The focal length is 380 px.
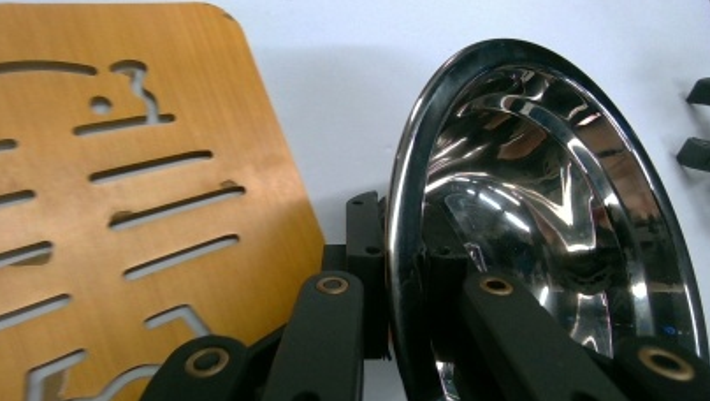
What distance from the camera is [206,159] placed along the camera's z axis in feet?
0.421

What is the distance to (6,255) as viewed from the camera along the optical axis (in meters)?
0.098

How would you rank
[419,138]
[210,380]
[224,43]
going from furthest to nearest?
[224,43], [419,138], [210,380]

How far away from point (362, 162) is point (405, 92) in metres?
0.048

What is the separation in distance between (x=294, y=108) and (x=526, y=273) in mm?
122

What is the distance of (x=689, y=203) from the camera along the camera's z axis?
0.306 metres

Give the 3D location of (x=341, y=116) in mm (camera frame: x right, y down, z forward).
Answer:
(-6, -36, 164)

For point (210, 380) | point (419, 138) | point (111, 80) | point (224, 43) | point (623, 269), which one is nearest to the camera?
point (210, 380)

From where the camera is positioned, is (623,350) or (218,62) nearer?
(623,350)

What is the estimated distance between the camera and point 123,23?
12.7 cm

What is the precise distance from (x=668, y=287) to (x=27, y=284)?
221mm

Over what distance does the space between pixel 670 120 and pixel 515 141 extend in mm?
268

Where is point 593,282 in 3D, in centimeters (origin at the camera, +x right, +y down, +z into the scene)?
(10.6, 3.7, 16.8)

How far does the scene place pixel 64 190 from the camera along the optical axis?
0.351ft

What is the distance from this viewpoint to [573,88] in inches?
6.02

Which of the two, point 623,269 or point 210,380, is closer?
point 210,380

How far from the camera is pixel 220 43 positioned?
14.2 centimetres

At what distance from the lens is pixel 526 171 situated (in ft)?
0.563

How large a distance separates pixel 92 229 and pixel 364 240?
3.13 inches

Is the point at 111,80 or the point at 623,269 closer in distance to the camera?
the point at 111,80

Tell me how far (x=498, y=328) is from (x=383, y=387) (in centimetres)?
9.9

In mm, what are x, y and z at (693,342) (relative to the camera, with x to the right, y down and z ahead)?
(126, 53, 140)

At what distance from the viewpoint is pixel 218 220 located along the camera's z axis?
0.409 feet
